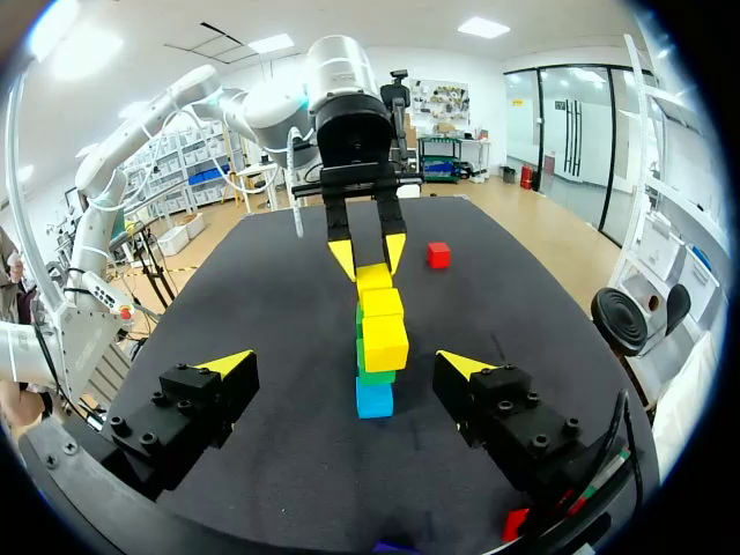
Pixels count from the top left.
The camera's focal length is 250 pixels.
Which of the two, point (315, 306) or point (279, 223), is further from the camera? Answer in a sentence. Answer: I think point (279, 223).
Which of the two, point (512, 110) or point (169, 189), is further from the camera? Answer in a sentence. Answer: I think point (512, 110).
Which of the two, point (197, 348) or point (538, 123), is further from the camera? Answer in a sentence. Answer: I think point (538, 123).
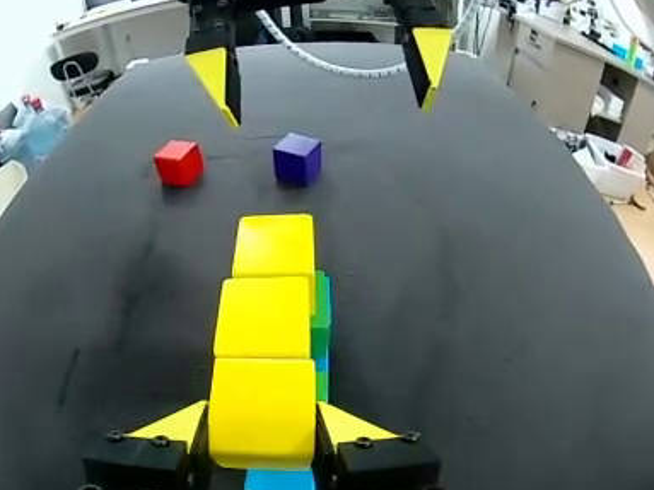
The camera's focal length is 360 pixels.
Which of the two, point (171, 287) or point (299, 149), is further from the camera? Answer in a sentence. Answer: I think point (299, 149).
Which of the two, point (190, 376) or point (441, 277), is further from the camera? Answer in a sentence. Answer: I think point (441, 277).
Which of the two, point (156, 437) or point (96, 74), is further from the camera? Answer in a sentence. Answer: I think point (96, 74).
